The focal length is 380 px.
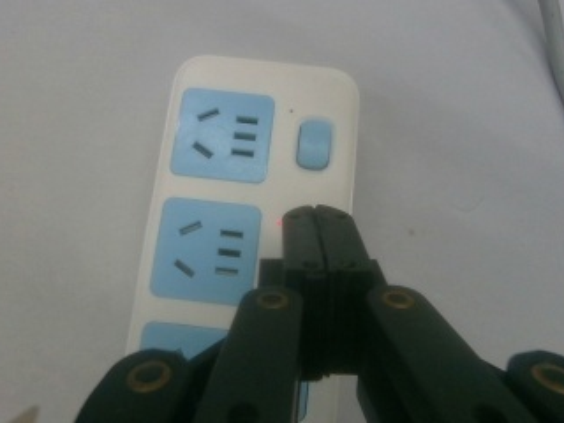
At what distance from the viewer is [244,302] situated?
0.07m

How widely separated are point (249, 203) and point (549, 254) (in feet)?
0.43

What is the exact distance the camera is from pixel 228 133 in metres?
0.14

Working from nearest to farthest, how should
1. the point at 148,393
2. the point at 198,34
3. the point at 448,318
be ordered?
the point at 148,393
the point at 448,318
the point at 198,34

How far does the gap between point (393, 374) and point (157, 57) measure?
6.59 inches

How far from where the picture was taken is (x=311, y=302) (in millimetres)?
79

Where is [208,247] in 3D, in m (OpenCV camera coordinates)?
(-0.025, 0.012, 0.130)

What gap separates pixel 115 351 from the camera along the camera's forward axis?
15.0 centimetres

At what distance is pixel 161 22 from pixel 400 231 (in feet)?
0.48

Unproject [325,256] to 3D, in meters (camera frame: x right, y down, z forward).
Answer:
(0.009, 0.010, 0.084)

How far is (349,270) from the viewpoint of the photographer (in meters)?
0.08

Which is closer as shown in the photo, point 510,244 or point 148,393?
point 148,393

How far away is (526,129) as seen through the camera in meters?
0.18

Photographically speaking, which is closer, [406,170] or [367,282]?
[367,282]

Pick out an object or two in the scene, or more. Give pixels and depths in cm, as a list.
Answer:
- small red light (282, 222): 10.0 cm
- blue switch (312, 143): 13.8 cm

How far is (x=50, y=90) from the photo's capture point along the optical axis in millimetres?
169

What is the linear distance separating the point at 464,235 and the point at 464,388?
0.415 feet

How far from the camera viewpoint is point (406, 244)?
0.16 meters
